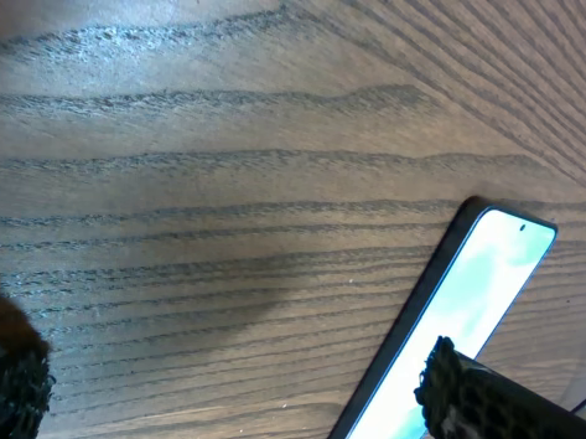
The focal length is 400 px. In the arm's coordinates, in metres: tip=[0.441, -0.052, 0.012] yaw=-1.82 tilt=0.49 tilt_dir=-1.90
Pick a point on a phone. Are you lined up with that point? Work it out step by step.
Phone: at (496, 242)
Going straight down, the gripper lands at: (197, 308)
Error right in the picture ≈ 0.128 m
Error up in the picture ≈ -0.008 m, after correcting for the viewing angle (in raw pixels, the point is above the landing spot)
Picture right, in the arm's axes = (cos(yaw), sin(yaw)) = (cos(-1.82), sin(-1.82)) = (-0.247, -0.969)
Picture up, in the arm's axes = (-sin(yaw), cos(yaw)) = (0.969, -0.247)
Move = error right × picture right + error up × picture up = 0.128 × (-0.247, -0.969) + (-0.008) × (0.969, -0.247) = (-0.039, -0.122) m
Goal = tip + move = (0.441, -0.052) + (-0.039, -0.122) = (0.402, -0.174) m
Distance to move = √((-0.039)² + (-0.122)²) = 0.128 m
Lined up (within 0.02 m)? 0.128 ≥ 0.02, so no
